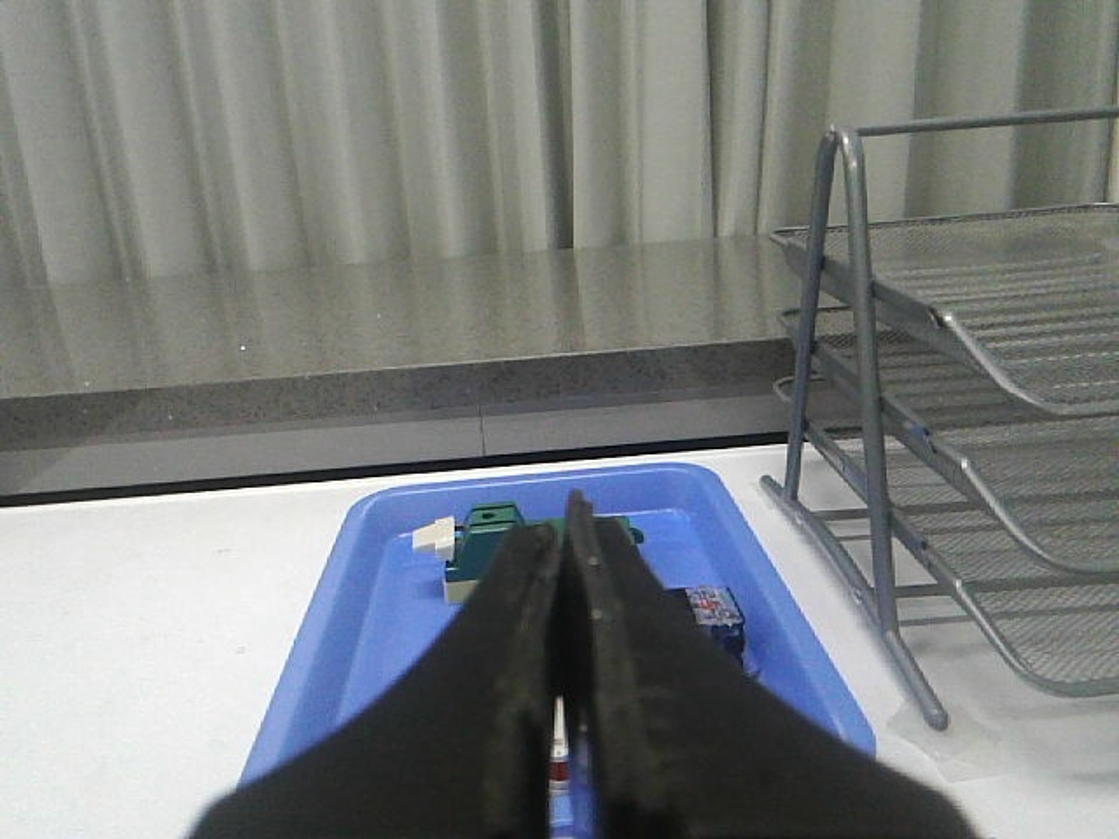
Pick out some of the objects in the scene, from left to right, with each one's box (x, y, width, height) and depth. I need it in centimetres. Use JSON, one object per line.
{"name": "gray curtain", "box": [0, 0, 1119, 285], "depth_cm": 124.6}
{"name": "blue tray", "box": [241, 463, 633, 320], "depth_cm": 53.2}
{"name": "white plastic part", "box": [413, 517, 42, 46], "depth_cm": 52.6}
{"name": "green plastic part", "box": [444, 502, 199, 101], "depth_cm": 51.6}

